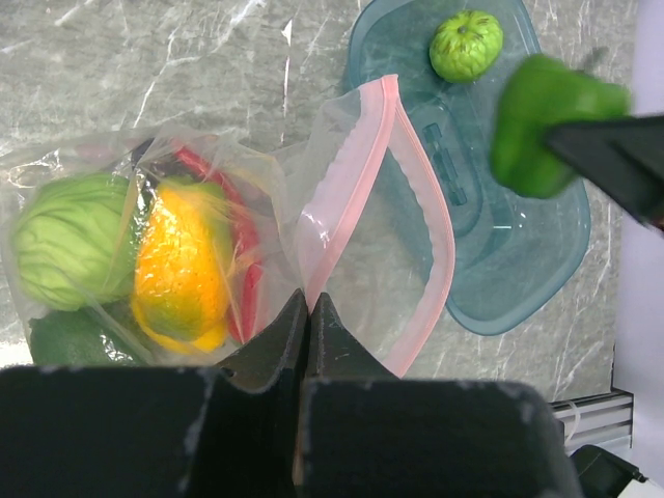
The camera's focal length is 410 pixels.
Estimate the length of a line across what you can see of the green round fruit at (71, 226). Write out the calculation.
Real size ≈ 8.7 cm
Edge pixels: (65, 177), (83, 306)
Size in the image = √((83 − 65)² + (306 − 177)²) = 130 px
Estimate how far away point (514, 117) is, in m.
0.267
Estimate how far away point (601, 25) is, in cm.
62.4
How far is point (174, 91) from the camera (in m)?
0.357
